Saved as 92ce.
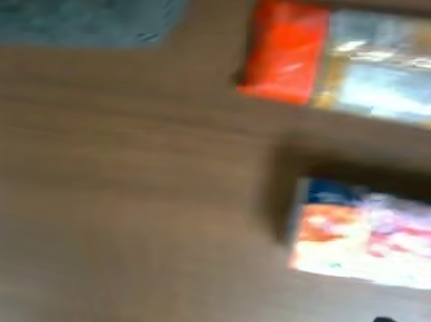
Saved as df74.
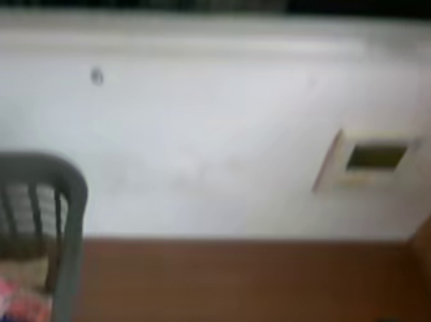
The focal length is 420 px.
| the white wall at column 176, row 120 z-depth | 0.583m |
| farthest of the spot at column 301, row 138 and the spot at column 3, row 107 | The spot at column 301, row 138 |
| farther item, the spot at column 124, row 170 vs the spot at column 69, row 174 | The spot at column 124, row 170 |
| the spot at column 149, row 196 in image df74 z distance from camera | 0.679m |
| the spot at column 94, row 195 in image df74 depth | 0.660m |
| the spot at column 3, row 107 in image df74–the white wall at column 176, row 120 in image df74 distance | 0.231m |
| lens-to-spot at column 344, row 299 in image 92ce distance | 0.398m |
